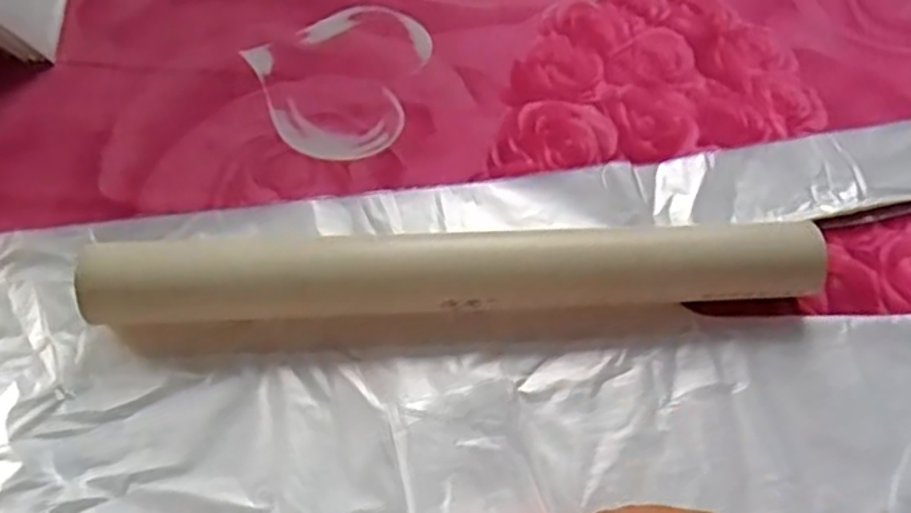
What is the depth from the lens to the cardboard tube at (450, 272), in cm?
37.2
